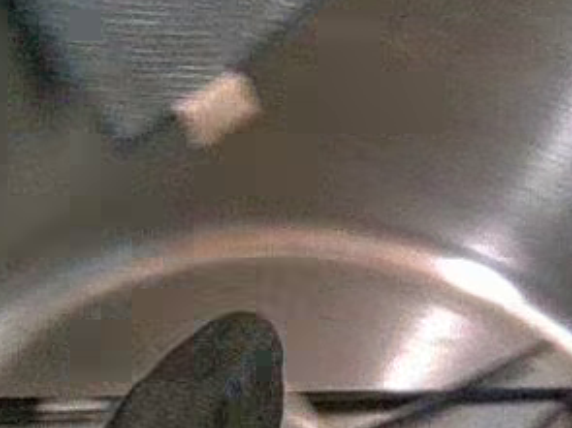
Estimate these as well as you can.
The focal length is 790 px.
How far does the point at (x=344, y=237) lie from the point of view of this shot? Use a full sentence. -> The image puts the point at (x=344, y=237) at a depth of 36.1 centimeters.
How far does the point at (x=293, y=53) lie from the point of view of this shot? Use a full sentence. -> The image puts the point at (x=293, y=53) at a depth of 30.1 centimeters.
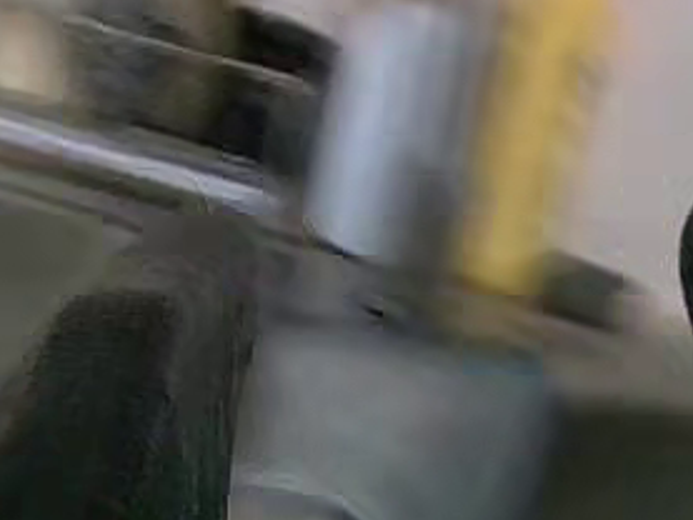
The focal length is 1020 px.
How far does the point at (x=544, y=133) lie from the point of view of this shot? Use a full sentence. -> The image puts the point at (x=544, y=133) at a depth of 47.8 centimeters.
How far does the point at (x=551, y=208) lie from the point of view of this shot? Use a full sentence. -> The image puts the point at (x=551, y=208) at a depth of 49.6 centimeters.
